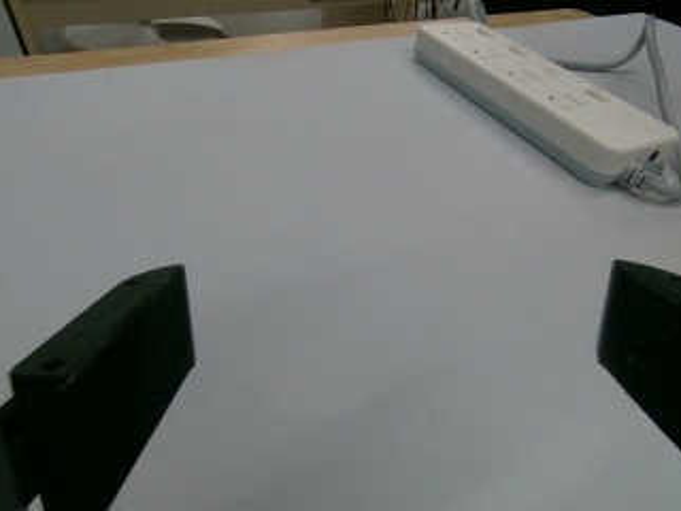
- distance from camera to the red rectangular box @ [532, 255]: not visible
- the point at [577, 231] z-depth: 0.25 m
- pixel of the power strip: [545, 96]
